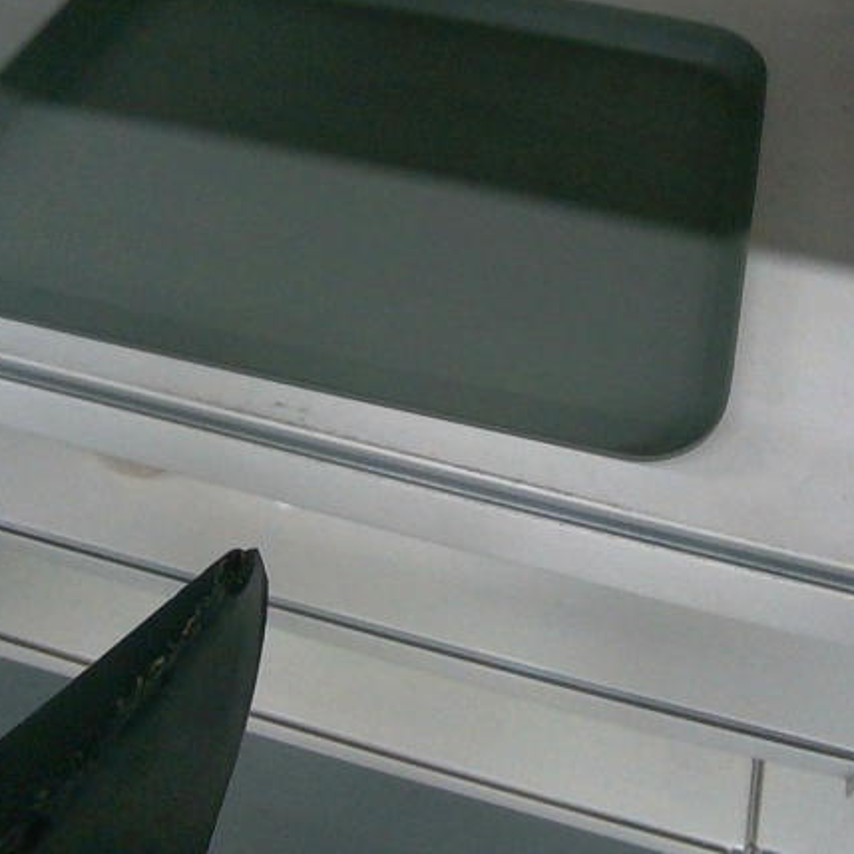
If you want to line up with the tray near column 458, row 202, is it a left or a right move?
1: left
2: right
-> 1: left
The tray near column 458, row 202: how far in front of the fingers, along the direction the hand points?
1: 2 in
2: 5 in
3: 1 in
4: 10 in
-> 4: 10 in
